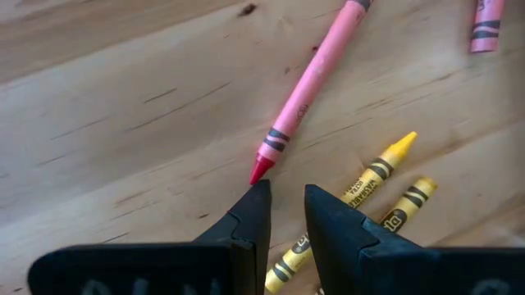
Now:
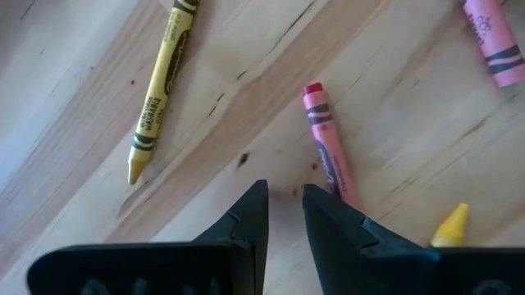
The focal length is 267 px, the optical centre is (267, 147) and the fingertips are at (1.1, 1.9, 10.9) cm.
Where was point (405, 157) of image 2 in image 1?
[391, 80]
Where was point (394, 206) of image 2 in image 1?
[363, 119]
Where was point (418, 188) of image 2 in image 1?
[387, 110]
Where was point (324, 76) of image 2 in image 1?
out of view
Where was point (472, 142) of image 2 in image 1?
[437, 89]
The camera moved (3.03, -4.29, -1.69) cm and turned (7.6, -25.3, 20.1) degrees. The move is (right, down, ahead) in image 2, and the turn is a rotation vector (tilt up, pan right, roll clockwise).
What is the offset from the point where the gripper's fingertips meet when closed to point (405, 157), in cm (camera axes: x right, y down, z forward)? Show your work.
Match in image 1: (391, 80)
Lens distortion: small
Without the rotation = (391, 80) rotated by (-7.6, 25.3, -20.1) degrees = (531, 24)
Shift in y = 24 − 157 = -133 px
Pixels from centre = 24 − 147 = -123 px
Depth = (focal length × move down − pixels from centre × move ahead) ÷ shift = (267 × (-4.29) − (-123) × (-1.69)) ÷ (-133) = (-1145.43 − 207.87) ÷ (-133) = -1353.3 ÷ (-133) = 10.2 cm
Right of the camera = (x − centre x) × depth ÷ focal length = (405 − 267) × 10.2 ÷ 267 = 5.3 cm
Down from the camera = (y − centre y) × depth ÷ focal length = (157 − 147) × 10.2 ÷ 267 = 0.4 cm
From the fingertips = (right, down, depth) − fingertips = (5.3, 0.4, 10.2) − (1.1, 1.9, 10.9) = (4.2, -1.5, -0.7) cm
If I closed now, would that point be between the fingertips? maybe
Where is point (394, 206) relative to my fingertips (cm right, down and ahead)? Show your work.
Match in image 1: (363, 119)
Lens distortion: small
Without the rotation = (363, 119) rotated by (-7.6, 25.3, -20.1) degrees = (512, 86)
Shift in y = 86 − 206 = -120 px
Pixels from centre = 86 − 147 = -61 px
Depth = (focal length × move down − pixels from centre × move ahead) ÷ shift = (267 × (-4.29) − (-61) × (-1.69)) ÷ (-120) = (-1145.43 − 103.09) ÷ (-120) = -1248.52 ÷ (-120) = 10.4 cm
Right of the camera = (x − centre x) × depth ÷ focal length = (394 − 267) × 10.4 ÷ 267 = 4.9 cm
Down from the camera = (y − centre y) × depth ÷ focal length = (206 − 147) × 10.4 ÷ 267 = 2.3 cm
From the fingertips = (right, down, depth) − fingertips = (4.9, 2.3, 10.4) − (1.1, 1.9, 10.9) = (3.8, 0.4, -0.5) cm
If I closed now, would that point be between the fingertips? maybe
